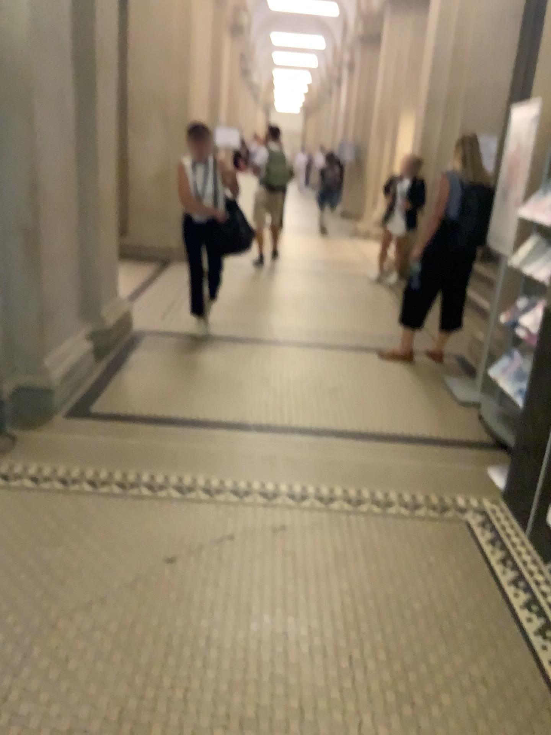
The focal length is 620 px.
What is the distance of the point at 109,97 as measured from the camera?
164 inches

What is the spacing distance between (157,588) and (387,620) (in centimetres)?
78

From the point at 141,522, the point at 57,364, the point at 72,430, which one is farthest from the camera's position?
the point at 57,364

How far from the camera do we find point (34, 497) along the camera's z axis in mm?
2613

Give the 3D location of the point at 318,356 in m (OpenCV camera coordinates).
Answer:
(0.33, -0.03, 4.62)

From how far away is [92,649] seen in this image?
1.84 m

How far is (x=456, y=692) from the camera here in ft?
5.86

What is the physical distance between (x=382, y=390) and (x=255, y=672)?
2.52m

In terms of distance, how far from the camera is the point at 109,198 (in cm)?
436

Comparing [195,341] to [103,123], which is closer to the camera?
[103,123]

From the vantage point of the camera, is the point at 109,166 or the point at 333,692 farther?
the point at 109,166

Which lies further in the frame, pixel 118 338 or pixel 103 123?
pixel 118 338

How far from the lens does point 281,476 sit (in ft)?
9.64

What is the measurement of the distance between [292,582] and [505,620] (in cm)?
73

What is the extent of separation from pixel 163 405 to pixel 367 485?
133 centimetres

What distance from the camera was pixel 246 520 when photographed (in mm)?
2572

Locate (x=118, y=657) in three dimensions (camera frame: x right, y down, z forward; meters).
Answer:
(-0.46, 0.87, 1.82)

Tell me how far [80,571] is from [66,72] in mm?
2436

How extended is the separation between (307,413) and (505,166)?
6.27 ft

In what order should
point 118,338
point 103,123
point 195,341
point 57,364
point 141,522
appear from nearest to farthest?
point 141,522, point 57,364, point 103,123, point 118,338, point 195,341

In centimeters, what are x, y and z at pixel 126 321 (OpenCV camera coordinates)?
(-110, -28, 461)

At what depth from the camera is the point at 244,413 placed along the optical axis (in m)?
3.59

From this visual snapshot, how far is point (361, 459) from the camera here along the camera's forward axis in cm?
317
